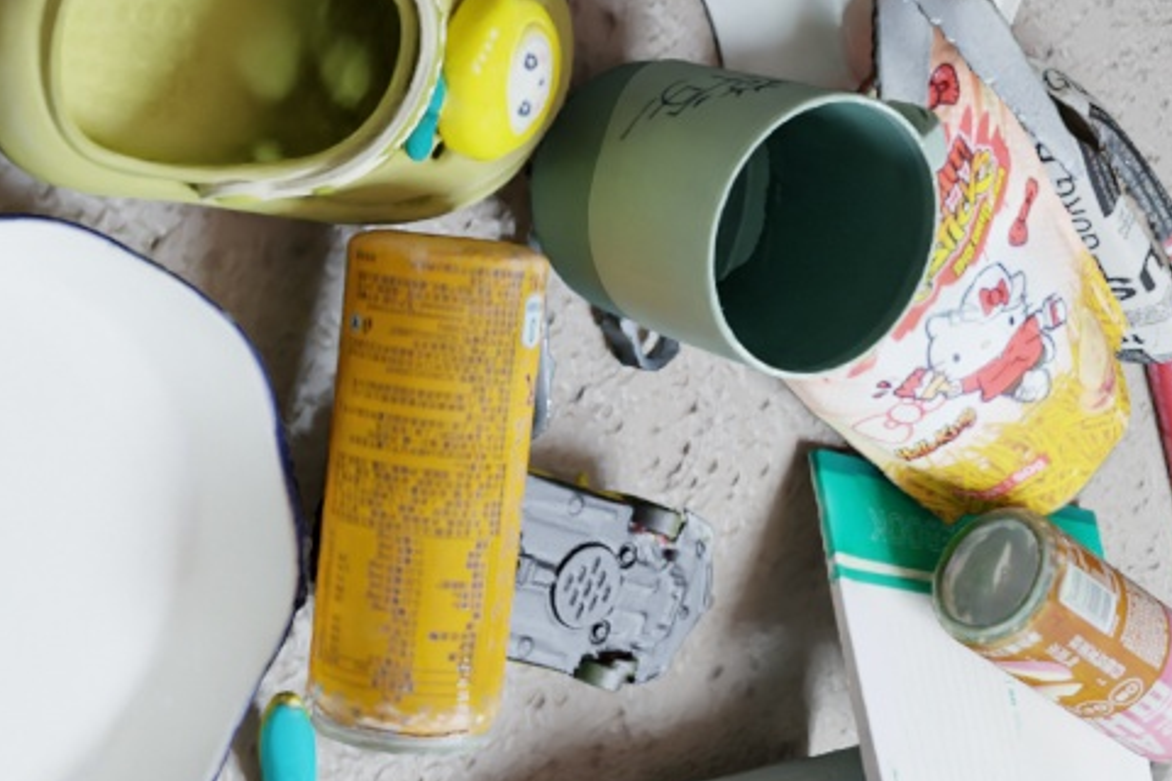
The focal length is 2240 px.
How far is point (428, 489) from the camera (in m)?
0.62
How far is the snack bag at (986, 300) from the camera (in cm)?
81.0
